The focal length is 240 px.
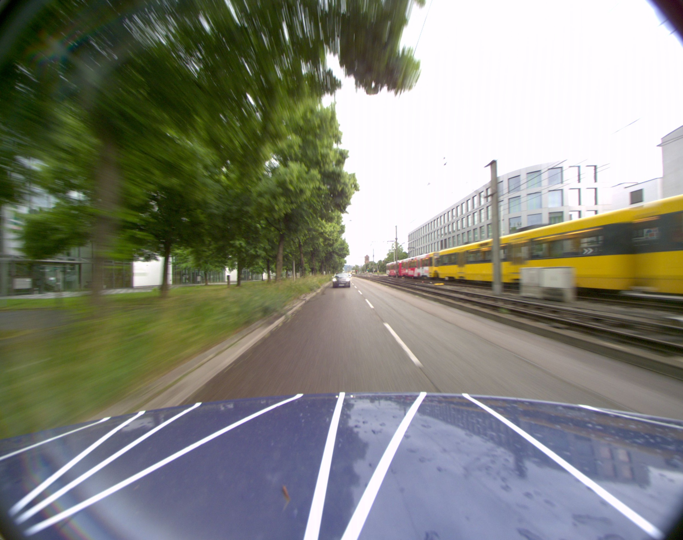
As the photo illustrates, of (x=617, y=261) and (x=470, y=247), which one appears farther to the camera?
(x=470, y=247)

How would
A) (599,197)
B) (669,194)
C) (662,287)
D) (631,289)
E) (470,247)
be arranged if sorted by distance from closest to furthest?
(662,287)
(631,289)
(470,247)
(669,194)
(599,197)

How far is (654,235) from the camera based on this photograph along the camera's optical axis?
7.80m

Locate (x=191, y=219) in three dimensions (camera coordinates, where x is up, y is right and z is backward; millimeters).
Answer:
(3553, -10055, -15945)

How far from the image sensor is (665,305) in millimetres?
8618

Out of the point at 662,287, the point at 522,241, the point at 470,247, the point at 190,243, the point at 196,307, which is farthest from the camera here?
the point at 470,247

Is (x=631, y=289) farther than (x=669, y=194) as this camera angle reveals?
No

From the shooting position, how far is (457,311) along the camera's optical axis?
8.88 m

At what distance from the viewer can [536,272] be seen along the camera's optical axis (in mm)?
10632

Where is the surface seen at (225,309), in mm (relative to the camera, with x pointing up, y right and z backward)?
(-887, -2839, -5795)

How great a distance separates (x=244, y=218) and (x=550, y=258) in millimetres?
15522

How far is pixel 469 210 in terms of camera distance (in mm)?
54480

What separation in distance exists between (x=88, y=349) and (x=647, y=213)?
1449 centimetres

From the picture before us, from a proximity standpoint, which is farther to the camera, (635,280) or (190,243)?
(190,243)

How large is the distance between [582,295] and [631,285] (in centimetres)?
249

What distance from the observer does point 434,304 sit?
1086 cm

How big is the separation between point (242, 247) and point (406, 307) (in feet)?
49.3

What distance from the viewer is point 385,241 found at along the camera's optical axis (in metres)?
48.8

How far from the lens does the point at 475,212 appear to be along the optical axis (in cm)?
5214

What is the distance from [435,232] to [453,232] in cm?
1272

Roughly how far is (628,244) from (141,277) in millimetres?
49209

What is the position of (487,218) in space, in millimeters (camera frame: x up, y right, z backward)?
(10684, 28496, -47340)

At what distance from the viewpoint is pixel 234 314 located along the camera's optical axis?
619cm
